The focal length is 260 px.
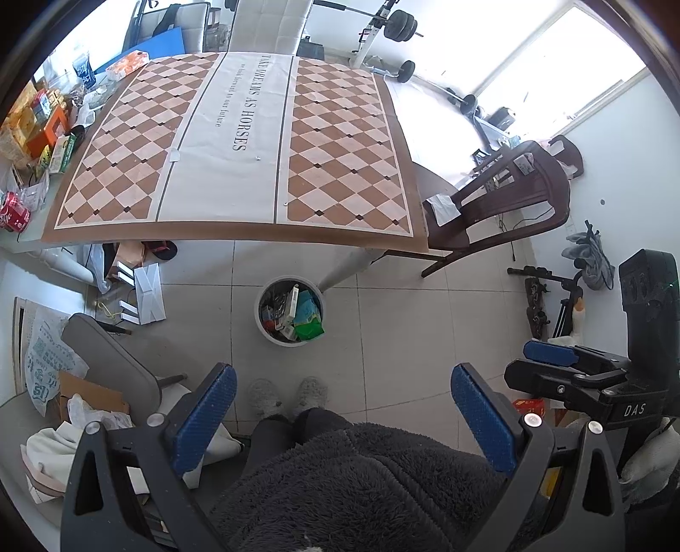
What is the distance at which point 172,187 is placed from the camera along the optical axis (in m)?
0.391

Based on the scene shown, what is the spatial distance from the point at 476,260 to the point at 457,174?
0.767 m

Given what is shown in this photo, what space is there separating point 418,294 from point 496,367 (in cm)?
80.2

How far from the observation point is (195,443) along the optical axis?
0.074m

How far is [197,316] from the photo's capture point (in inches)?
38.53

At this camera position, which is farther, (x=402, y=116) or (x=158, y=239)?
(x=402, y=116)

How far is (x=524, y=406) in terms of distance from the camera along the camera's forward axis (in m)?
1.322

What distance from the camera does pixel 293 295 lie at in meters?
0.871

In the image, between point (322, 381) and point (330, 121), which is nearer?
point (330, 121)

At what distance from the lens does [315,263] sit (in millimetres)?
1215

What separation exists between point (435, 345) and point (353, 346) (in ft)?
1.599

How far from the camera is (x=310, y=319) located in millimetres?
868

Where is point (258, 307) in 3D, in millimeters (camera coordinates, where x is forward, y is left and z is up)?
(838, 277, -65)

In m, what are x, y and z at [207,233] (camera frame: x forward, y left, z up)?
(0.404, 0.232, 0.095)

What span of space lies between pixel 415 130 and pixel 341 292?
1.550 metres

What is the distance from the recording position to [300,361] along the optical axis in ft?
3.565

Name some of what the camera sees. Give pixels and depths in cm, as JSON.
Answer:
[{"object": "small white scrap", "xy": [174, 154], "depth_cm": 40.3}, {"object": "table leg", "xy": [349, 268], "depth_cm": 84.3}]

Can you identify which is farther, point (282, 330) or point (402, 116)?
point (402, 116)
